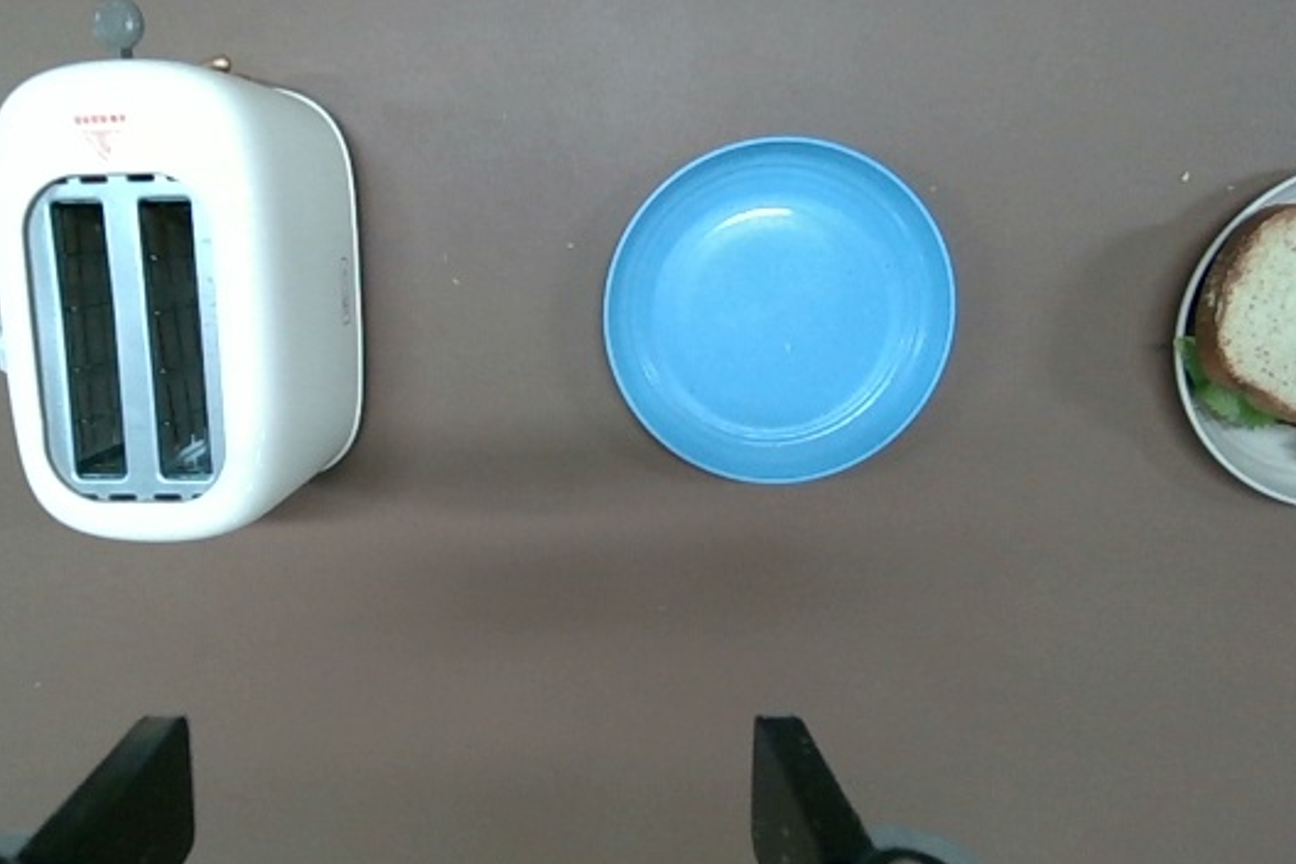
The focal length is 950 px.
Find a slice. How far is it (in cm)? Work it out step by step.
Pixel: (1255, 298)
Opposite edges: (1254, 214), (1254, 406)
Size in pixels = 406 - 214 = 192 px
Physical size ≈ 10.4 cm
Distance from the camera = focal length × physical size / size in pixels = 950 × 10.4 / 192 = 51.5 cm
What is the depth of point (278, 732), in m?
0.639
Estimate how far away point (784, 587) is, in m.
0.594
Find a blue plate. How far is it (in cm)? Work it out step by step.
Pixel: (781, 278)
Opposite edges: (605, 310), (953, 310)
Size in pixels = 953 - 605 = 348 px
Physical size ≈ 19.8 cm
Distance from the camera = focal length × physical size / size in pixels = 950 × 19.8 / 348 = 54.1 cm
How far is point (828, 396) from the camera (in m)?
0.565
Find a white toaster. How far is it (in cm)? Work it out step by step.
Pixel: (170, 200)
Opposite edges: (171, 62), (171, 538)
Size in pixels = 538 - 62 = 476 px
Physical size ≈ 21.7 cm
Distance from the camera = focal length × physical size / size in pixels = 950 × 21.7 / 476 = 43.3 cm
